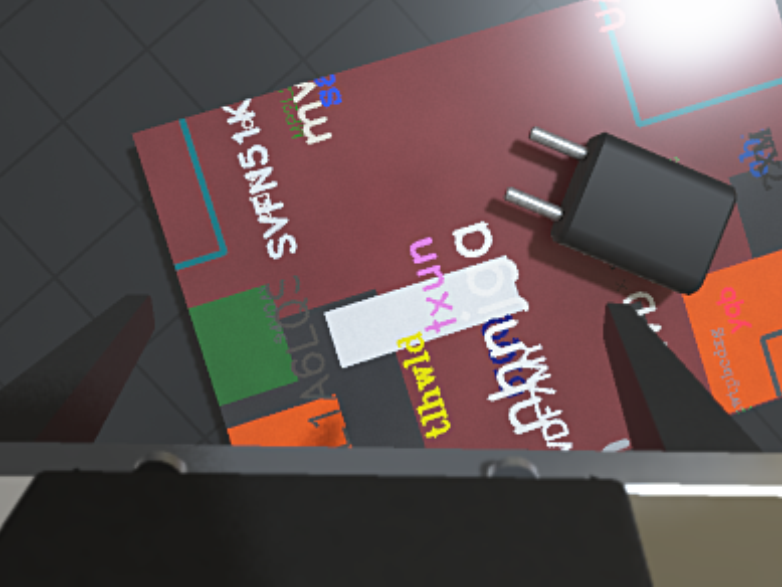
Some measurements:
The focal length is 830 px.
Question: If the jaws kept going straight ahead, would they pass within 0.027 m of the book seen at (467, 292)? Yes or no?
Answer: no

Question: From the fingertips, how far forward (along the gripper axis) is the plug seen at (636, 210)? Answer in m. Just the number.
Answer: 0.102

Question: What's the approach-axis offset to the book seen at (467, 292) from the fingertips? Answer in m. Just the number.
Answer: 0.107

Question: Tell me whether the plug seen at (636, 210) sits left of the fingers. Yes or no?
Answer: no

